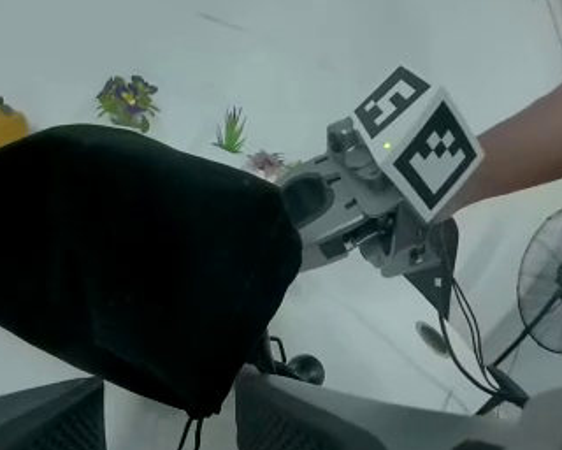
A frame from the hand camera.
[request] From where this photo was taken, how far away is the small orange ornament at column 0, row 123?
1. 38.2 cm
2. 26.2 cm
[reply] 2
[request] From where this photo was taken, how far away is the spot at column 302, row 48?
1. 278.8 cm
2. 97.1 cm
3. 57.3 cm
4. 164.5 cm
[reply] 3
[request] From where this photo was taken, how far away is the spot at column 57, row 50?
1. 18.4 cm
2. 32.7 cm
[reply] 2
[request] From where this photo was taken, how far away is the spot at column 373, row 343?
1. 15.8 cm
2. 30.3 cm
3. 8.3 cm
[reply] 2
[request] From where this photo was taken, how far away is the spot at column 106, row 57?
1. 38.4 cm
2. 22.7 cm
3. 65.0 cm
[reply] 1
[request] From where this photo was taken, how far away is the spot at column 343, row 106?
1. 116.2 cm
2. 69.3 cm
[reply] 2
